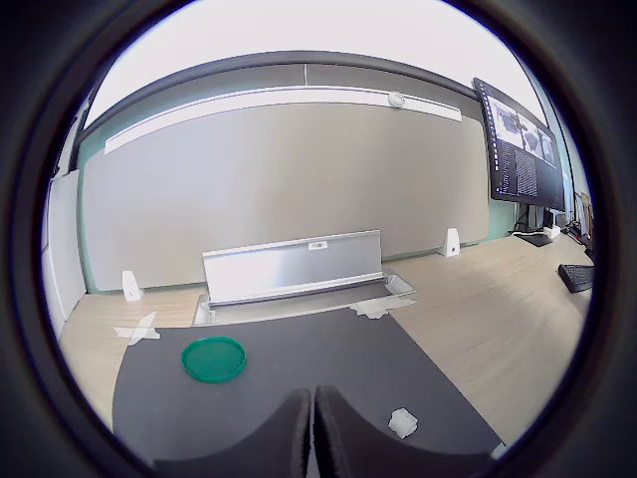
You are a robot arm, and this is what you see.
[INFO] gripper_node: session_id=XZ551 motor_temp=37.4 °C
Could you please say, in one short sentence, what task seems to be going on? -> The gripper seems to be getting ready to handle items on a tabletop mat.
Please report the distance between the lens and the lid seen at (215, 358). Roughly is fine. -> The lid seen at (215, 358) sits about 29 cm away.
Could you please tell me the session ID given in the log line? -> XZ551
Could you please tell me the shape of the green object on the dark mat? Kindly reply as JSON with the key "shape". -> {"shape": "round"}
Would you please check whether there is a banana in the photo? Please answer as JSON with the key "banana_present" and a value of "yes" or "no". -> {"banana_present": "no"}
